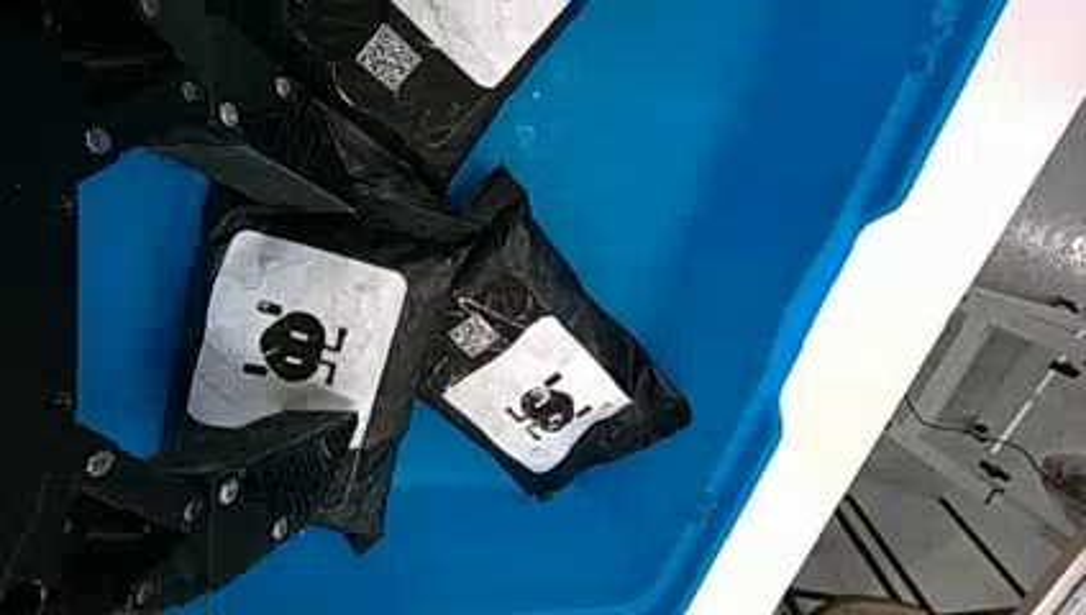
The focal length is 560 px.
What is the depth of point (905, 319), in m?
0.33
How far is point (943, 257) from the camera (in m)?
0.31
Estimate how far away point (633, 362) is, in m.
0.23
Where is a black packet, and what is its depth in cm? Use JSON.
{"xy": [544, 380], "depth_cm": 21.6}
